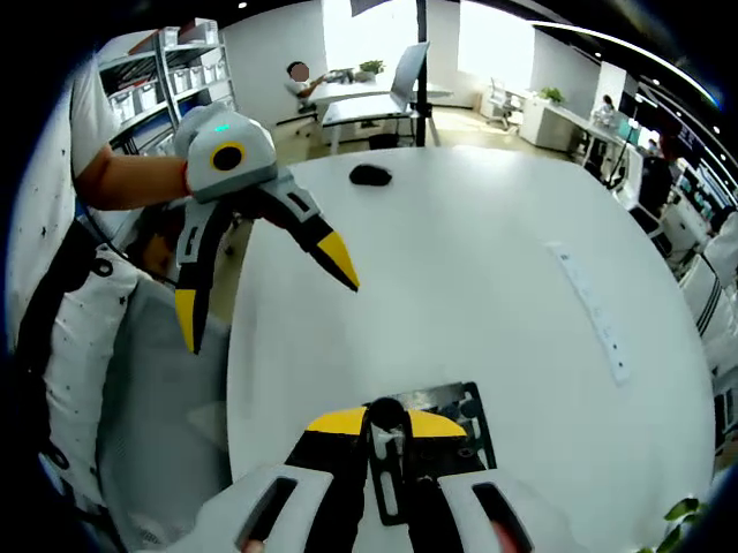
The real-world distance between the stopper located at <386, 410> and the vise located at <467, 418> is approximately 119 millimetres.
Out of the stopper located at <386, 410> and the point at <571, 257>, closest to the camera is the stopper located at <386, 410>.
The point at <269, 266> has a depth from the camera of 380 millimetres.
